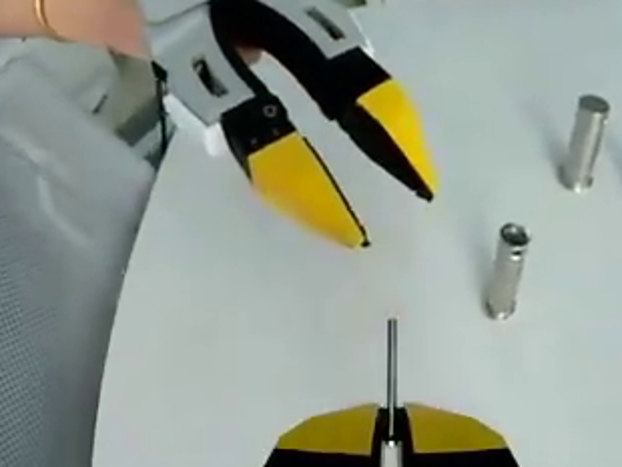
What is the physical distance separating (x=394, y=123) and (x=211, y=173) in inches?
8.41

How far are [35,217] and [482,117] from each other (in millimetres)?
343

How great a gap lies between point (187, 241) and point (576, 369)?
0.834ft

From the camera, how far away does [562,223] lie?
22.6 cm

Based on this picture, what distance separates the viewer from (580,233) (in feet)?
0.71

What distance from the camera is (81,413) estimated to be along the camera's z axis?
239 millimetres

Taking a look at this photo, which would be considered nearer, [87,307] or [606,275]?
[606,275]

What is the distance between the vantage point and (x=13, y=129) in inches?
9.90

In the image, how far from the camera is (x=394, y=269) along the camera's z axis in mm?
237

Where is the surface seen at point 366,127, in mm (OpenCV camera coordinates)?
(20, -40, 155)

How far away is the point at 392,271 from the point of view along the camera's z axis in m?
0.24

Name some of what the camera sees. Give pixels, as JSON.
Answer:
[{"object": "cotter pin", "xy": [392, 365]}]

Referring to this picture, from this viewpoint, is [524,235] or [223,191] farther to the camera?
[223,191]

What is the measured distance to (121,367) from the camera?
238mm

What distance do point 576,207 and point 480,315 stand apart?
0.10 meters

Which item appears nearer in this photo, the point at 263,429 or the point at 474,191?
the point at 263,429

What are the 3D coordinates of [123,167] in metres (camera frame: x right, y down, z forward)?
(-0.160, -0.054, 0.333)

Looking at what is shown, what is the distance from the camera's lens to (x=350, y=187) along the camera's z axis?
28.7 centimetres
